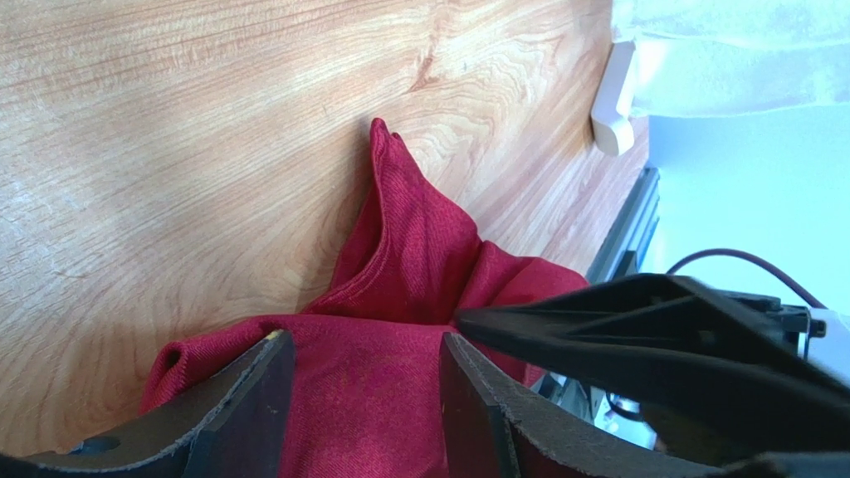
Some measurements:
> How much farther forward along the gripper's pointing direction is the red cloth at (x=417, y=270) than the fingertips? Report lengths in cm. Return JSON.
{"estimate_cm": 5.0}
